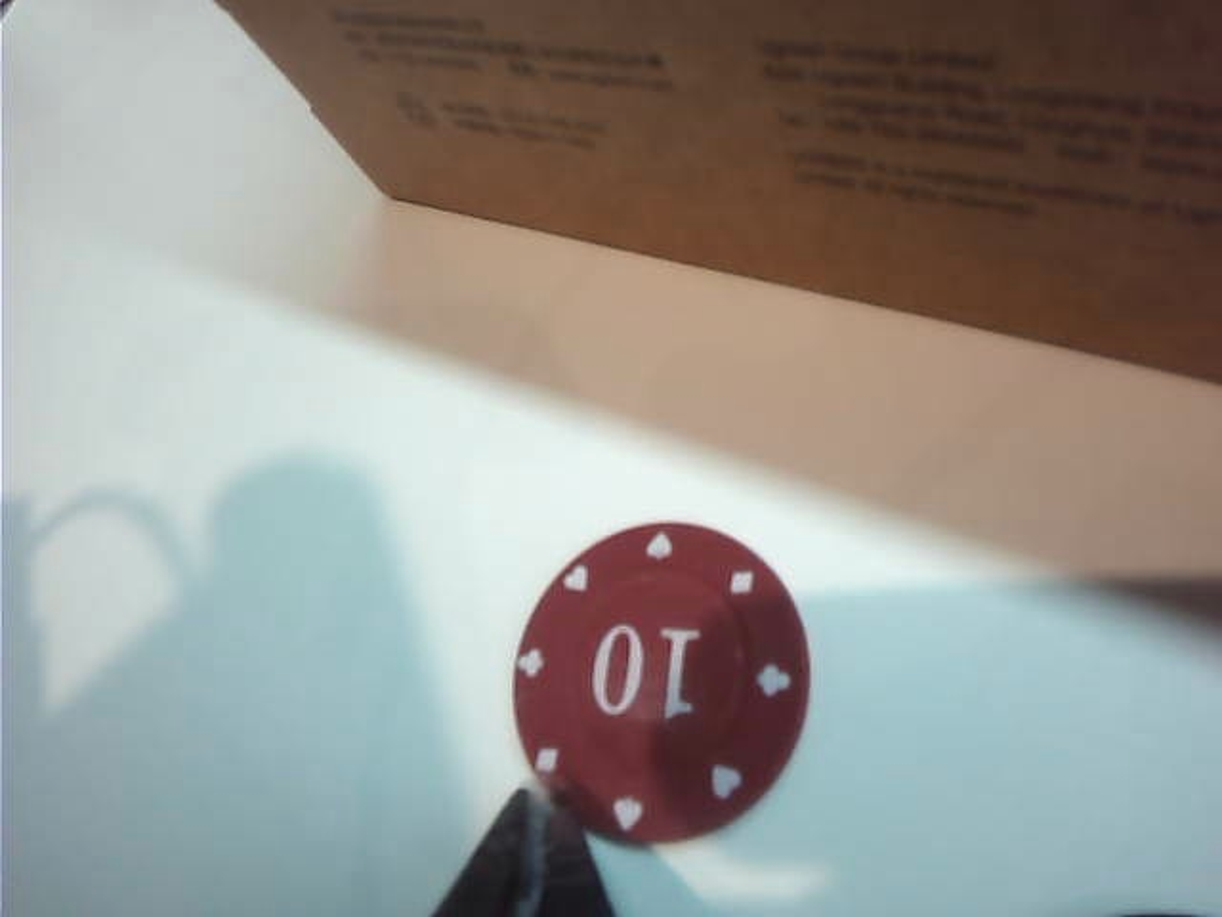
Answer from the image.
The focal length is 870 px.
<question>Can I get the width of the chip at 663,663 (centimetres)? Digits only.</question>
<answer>3.8</answer>
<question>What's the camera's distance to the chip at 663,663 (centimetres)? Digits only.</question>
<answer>10.9</answer>
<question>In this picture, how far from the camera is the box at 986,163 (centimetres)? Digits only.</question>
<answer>8.5</answer>
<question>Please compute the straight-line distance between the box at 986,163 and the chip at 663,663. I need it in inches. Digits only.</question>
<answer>2.6</answer>
